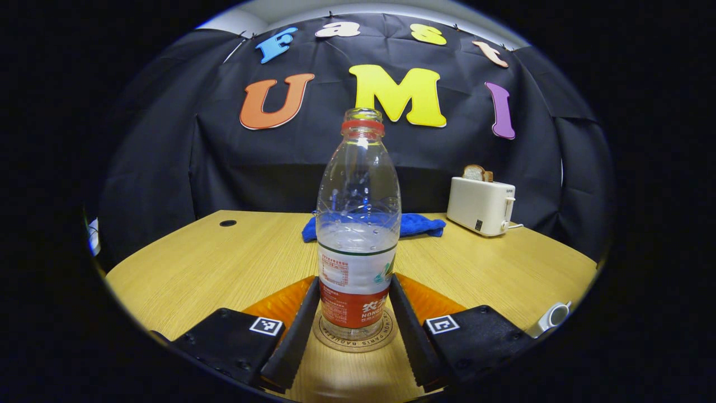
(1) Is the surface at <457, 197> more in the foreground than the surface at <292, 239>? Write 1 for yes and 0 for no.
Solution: 0
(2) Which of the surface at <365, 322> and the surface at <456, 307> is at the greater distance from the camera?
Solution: the surface at <365, 322>
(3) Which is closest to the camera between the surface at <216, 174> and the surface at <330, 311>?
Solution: the surface at <330, 311>
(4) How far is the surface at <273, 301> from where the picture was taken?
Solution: about 9cm
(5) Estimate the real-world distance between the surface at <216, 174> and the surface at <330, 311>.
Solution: about 67cm
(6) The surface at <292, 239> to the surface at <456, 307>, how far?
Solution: about 33cm
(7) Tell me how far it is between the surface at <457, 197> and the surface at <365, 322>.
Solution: about 44cm
